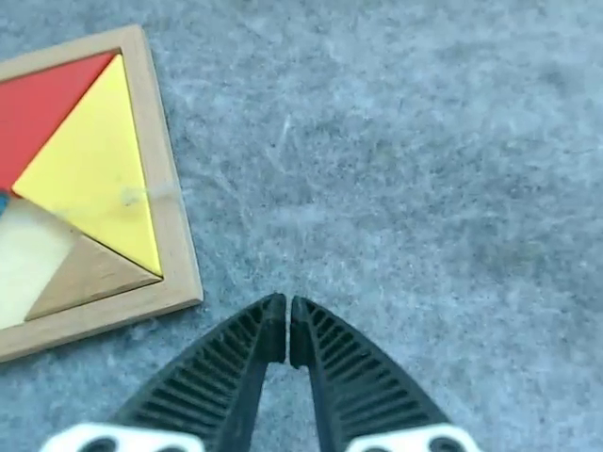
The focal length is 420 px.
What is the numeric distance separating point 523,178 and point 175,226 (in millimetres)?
125

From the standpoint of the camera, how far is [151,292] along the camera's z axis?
5.66 inches

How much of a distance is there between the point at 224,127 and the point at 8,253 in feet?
0.302

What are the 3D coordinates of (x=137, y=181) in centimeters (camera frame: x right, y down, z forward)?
(-6.4, -1.6, 15.5)

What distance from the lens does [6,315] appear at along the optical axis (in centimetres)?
14.8

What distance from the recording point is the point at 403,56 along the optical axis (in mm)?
172

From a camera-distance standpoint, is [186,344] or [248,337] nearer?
[248,337]

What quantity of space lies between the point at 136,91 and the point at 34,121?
0.040 meters

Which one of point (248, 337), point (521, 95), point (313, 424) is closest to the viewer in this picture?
point (248, 337)

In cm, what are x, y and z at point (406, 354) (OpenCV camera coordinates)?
(3.1, 4.2, 14.1)

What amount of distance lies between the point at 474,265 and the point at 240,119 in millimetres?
103

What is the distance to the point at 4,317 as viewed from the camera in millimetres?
148

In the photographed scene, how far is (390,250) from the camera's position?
0.150 meters

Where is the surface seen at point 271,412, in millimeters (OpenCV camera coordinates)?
(-13, 60, 138)

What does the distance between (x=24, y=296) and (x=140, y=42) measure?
10.7 centimetres

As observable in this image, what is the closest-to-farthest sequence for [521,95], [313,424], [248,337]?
1. [248,337]
2. [313,424]
3. [521,95]

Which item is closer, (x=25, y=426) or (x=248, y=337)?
(x=248, y=337)

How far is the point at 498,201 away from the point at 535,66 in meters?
0.059

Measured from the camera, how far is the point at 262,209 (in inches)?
6.19

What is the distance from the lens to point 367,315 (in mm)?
145

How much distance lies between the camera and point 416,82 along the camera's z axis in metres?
0.168

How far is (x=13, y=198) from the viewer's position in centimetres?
16.2

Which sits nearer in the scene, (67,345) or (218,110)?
(67,345)
